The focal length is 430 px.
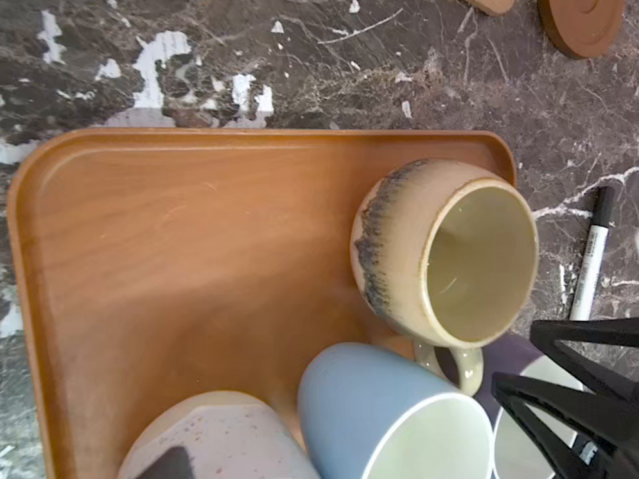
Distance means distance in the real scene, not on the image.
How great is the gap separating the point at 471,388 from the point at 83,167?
0.23 metres

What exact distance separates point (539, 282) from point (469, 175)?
0.21 meters

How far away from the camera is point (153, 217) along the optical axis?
9.39 inches

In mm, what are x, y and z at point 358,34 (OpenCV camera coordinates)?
(26, -121, 269)

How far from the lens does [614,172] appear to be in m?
0.39

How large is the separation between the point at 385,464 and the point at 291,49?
234mm

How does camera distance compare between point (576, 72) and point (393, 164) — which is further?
point (576, 72)

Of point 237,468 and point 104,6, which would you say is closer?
point 237,468

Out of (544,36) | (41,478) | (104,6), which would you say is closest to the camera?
(104,6)

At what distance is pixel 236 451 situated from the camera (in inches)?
7.59

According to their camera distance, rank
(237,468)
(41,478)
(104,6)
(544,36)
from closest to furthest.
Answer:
(237,468), (104,6), (41,478), (544,36)

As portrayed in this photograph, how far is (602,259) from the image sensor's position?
0.40 metres

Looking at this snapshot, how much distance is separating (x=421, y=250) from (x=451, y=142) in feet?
0.44

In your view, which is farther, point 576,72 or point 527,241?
point 576,72

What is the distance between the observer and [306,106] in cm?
26.3

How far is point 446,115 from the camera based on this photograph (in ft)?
0.99

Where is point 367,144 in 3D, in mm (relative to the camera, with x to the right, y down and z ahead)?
(32, -57, 277)

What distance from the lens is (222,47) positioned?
9.52 inches

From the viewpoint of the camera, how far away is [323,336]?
28.6cm

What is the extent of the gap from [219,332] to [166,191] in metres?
0.08

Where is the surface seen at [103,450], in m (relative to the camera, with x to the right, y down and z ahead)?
(-0.106, 0.100, 0.246)

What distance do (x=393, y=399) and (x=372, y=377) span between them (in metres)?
0.02

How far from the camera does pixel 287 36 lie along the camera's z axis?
25.3 centimetres
